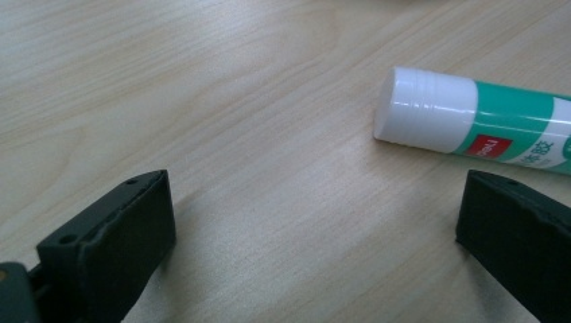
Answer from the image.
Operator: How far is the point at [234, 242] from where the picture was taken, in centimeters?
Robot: 10.2 cm
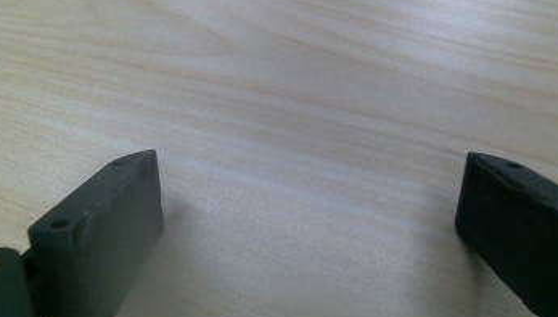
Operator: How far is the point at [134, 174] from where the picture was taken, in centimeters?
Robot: 7.7 cm
